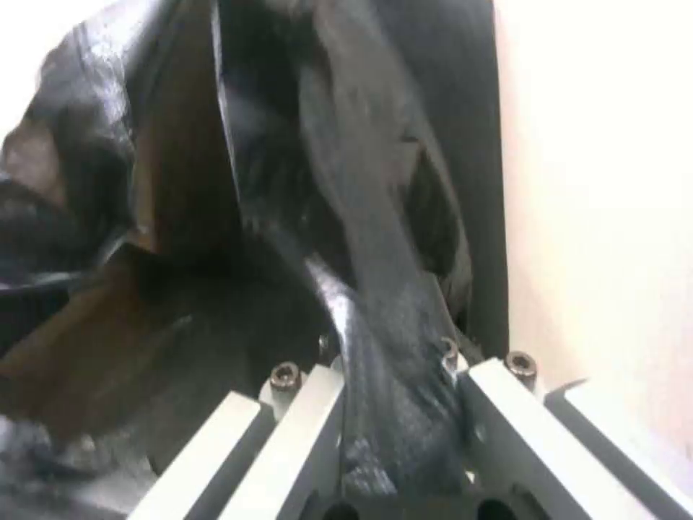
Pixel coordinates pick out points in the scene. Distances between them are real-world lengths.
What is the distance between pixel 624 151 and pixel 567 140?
0.127ft

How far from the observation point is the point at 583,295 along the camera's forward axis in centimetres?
27.4

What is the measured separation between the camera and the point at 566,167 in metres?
0.254

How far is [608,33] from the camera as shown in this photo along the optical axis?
23.0 centimetres

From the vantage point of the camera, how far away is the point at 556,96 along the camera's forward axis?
0.244 metres

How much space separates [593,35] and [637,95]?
0.043 m

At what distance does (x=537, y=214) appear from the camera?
26.4 centimetres

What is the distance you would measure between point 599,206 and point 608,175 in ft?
0.057

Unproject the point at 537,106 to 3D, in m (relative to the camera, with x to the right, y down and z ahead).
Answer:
(0.135, -0.082, 0.247)

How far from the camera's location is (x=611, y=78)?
23.5 cm

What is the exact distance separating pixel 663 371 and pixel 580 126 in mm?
168

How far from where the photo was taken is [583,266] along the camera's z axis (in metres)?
0.269

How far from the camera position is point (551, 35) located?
0.774ft

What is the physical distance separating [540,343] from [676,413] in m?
0.119

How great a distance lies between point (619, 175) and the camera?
24.9 centimetres

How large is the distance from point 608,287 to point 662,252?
39mm

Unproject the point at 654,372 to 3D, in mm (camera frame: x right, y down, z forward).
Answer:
(248, 68, 281)

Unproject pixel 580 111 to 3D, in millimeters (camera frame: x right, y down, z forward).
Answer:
(164, -78, 244)
